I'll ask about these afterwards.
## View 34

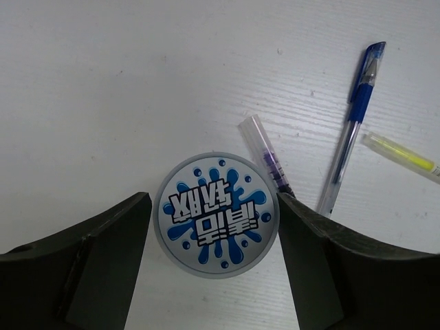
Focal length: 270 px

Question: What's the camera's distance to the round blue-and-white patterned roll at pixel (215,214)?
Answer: 132 mm.

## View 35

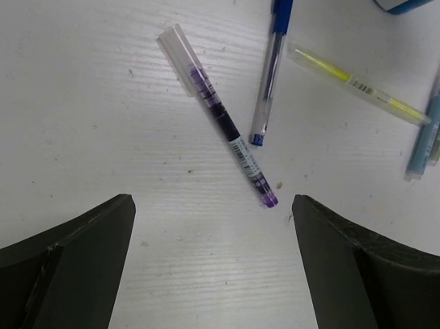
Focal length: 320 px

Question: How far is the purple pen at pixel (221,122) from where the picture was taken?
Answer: The purple pen at pixel (221,122) sits about 214 mm away.

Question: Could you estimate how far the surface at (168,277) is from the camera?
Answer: About 212 mm.

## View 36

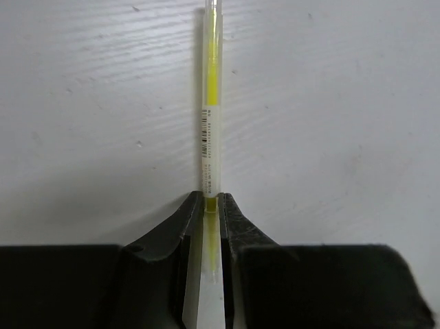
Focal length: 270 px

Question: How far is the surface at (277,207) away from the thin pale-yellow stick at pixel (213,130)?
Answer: It's about 66 mm.

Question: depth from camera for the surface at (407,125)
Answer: It's roughly 198 mm from the lens.

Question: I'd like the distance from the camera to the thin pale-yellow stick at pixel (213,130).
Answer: Approximately 144 mm.

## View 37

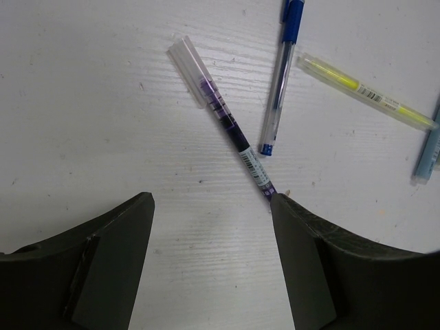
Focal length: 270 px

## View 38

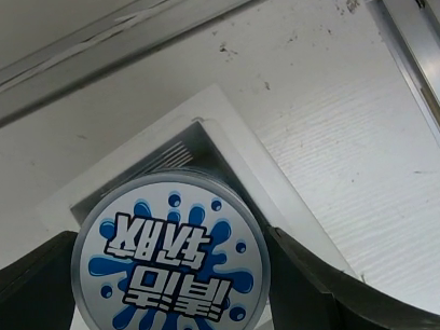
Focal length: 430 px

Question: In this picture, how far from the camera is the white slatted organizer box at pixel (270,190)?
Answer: The depth is 189 mm.

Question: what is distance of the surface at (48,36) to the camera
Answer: Roughly 330 mm from the viewpoint.

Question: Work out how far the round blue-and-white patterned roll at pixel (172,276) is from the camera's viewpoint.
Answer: About 128 mm.

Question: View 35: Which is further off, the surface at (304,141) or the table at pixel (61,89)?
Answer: It's the surface at (304,141).

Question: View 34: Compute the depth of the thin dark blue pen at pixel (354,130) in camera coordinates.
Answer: The depth is 203 mm.

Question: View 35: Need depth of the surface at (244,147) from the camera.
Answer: 220 mm, roughly.

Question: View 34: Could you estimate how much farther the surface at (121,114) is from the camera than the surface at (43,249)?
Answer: That's about 129 mm.

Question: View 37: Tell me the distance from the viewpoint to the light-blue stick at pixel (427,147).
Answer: Roughly 249 mm.

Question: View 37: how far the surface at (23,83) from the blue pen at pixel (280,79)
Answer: The distance is about 163 mm.

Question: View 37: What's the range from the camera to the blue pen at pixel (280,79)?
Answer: It's roughly 197 mm from the lens.

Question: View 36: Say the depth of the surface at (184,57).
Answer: 137 mm from the camera.

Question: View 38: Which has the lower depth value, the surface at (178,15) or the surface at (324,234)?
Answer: The surface at (324,234) sits closer.

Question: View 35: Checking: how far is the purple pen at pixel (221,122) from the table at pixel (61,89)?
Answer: It's about 99 mm.

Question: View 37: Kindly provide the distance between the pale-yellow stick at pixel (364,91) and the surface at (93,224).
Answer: roughly 219 mm

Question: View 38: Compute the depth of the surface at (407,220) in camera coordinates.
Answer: Close to 310 mm.

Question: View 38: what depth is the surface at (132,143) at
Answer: It's roughly 197 mm from the lens.

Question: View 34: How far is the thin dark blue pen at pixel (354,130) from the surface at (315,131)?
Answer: roughly 29 mm

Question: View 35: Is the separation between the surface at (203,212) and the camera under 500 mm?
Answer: Yes

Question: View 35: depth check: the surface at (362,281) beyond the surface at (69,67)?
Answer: No

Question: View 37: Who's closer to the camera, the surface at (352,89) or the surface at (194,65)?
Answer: The closer one is the surface at (194,65).

